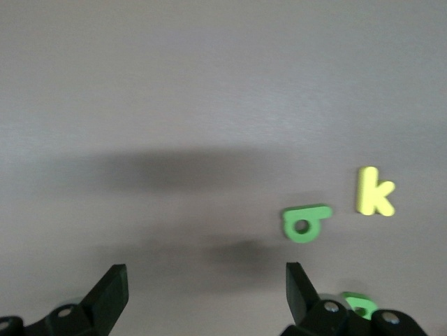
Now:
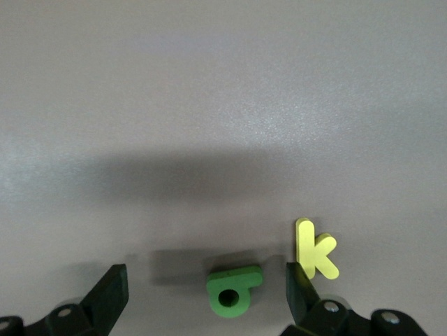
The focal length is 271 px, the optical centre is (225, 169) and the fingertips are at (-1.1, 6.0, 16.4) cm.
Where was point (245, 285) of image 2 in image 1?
[316, 216]
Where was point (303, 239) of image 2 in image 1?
[367, 182]
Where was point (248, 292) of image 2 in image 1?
[318, 223]
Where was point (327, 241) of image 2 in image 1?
[387, 184]
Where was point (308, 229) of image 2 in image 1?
[372, 173]
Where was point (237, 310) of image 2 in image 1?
[308, 236]
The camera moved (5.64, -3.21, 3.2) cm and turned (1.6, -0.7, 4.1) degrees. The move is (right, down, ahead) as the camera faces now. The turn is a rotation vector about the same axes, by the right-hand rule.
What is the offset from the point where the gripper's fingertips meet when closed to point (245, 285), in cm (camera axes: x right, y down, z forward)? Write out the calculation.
Same point in image 1: (316, 216)
Lens distortion: small
With the camera's turn undone = (316, 216) rotated by (-1.6, 0.7, -4.1) degrees = (324, 217)
Parallax in x = 324 − 245 = 79 px
Pixels from centre = 324 − 225 = 99 px
Depth = (focal length × move right − pixels from centre × move ahead) / parallax = (271 × 5.64 − 99 × 3.2) / 79 = (1528.44 − 316.8) / 79 = 1211.64 / 79 = 15.3 cm
Right of the camera = (x − centre x) × depth / focal length = (245 − 225) × 15.3 / 271 = 1.1 cm
Down from the camera = (y − centre y) × depth / focal length = (285 − 169) × 15.3 / 271 = 6.5 cm
Offset = (right, down, depth) − fingertips = (1.1, 6.5, 15.3) − (-1.1, 6.0, 16.4) = (2.2, 0.5, -1.1) cm
If I closed now, would that point be between the fingertips? maybe
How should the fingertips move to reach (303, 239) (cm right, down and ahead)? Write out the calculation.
Same point in image 1: (367, 182)
Lens distortion: small
With the camera's turn undone = (367, 182) rotated by (-1.6, 0.7, -4.1) degrees = (372, 179)
Parallax in x = 372 − 303 = 69 px
Pixels from centre = 372 − 225 = 147 px
Depth = (focal length × move right − pixels from centre × move ahead) / parallax = (271 × 5.64 − 147 × 3.2) / 69 = (1528.44 − 470.4) / 69 = 1058.04 / 69 = 15.3 cm
Right of the camera = (x − centre x) × depth / focal length = (303 − 225) × 15.3 / 271 = 4.4 cm
Down from the camera = (y − centre y) × depth / focal length = (239 − 169) × 15.3 / 271 = 4.0 cm
Offset = (right, down, depth) − fingertips = (4.4, 4.0, 15.3) − (-1.1, 6.0, 16.4) = (5.5, -2.0, -1.1) cm
If I closed now, would that point be between the fingertips? no
